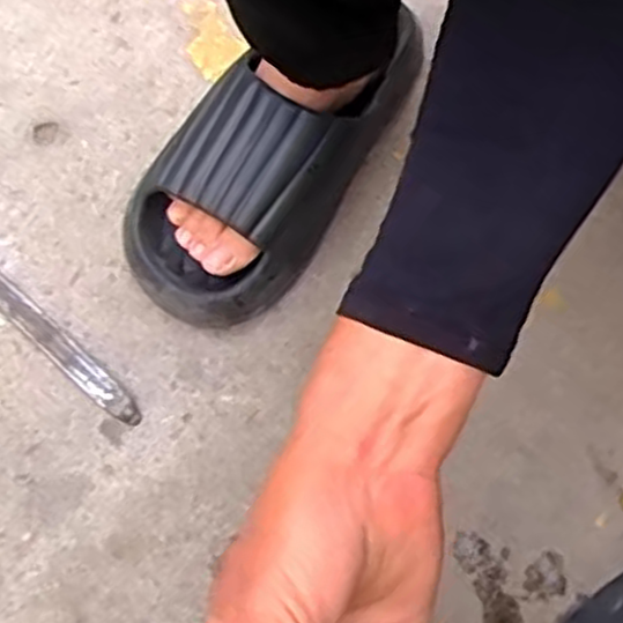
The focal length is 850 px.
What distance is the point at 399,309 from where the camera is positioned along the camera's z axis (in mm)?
321

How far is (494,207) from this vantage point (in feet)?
1.046

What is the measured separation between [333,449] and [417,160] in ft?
0.399

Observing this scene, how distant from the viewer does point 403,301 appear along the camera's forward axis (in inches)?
12.64

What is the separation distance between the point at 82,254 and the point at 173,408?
5.01 inches

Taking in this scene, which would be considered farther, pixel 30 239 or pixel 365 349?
pixel 30 239

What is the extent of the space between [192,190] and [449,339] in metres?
0.276

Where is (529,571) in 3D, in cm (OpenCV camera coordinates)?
(13.4, 16.0, 54.3)

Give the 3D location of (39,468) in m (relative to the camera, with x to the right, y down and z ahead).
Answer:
(-0.172, 0.099, 0.542)

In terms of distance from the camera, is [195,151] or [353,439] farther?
[195,151]

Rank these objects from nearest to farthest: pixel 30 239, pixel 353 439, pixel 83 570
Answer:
pixel 353 439, pixel 83 570, pixel 30 239

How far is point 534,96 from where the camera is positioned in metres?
0.317

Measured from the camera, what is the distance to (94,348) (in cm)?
56.6

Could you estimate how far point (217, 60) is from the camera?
0.640m

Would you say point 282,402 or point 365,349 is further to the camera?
point 282,402

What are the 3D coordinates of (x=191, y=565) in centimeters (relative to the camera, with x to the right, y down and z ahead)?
(-7.4, 15.6, 53.1)

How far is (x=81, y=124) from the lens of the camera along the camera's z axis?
2.028 ft

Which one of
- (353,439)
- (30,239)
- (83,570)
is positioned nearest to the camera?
(353,439)

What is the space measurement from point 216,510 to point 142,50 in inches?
13.67

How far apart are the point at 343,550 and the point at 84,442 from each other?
0.296 m

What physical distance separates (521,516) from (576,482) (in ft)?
0.136

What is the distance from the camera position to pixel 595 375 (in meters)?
0.581

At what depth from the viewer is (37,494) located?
53.7 cm
